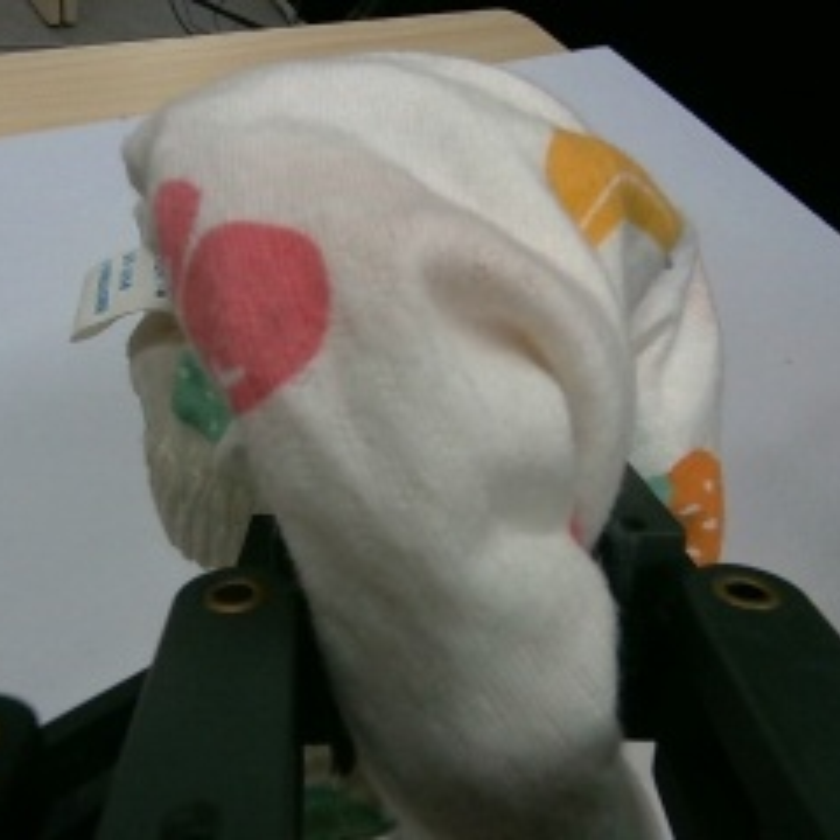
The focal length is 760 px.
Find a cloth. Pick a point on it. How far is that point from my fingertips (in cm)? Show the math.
Where the fingertips would meet: pixel (446, 471), depth ≈ 11.4 cm
Cloth: pixel (435, 348), depth ≈ 6.4 cm
Ahead = object depth − fingertip depth = 6.4 − 11.4 = -5.0 cm
Right of the fingertips ≈ -0.5 cm
Down from the fingertips ≈ -1.4 cm
Distance = √(ahead² + right² + down²) = √((-5.0)² + (-0.5)² + (-1.4)²) = 5.2 cm
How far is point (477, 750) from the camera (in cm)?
6.8
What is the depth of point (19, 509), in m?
0.26
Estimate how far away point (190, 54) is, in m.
0.50
